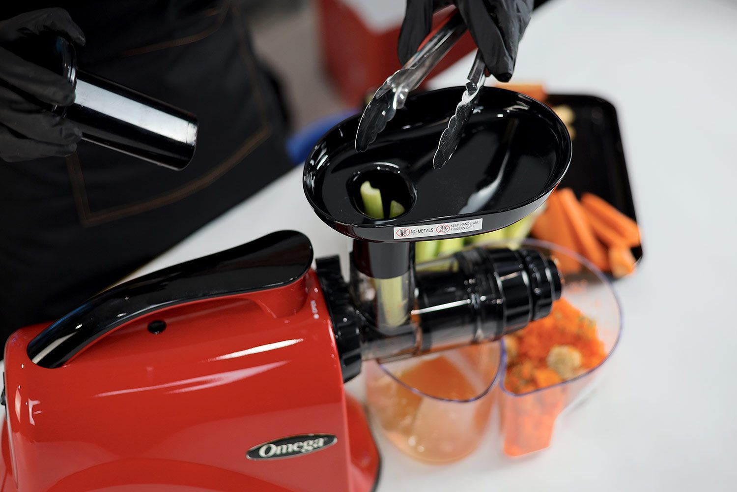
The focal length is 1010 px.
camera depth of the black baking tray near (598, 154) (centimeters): 110
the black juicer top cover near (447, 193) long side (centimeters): 19
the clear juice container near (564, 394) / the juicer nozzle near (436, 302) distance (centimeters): 14
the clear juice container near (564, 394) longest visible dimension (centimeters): 17
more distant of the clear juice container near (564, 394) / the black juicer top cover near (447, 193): clear juice container
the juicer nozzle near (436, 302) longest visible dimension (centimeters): 18
